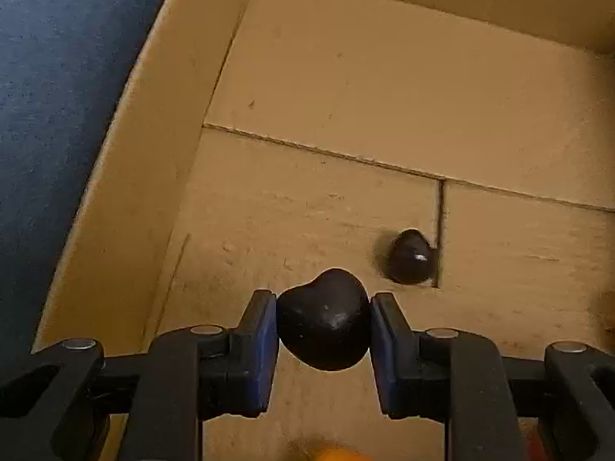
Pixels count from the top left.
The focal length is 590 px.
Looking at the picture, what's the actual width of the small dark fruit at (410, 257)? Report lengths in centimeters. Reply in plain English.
I'd estimate 2.4 cm.
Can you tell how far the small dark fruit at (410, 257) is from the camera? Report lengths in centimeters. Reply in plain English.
It's about 27.4 cm away.
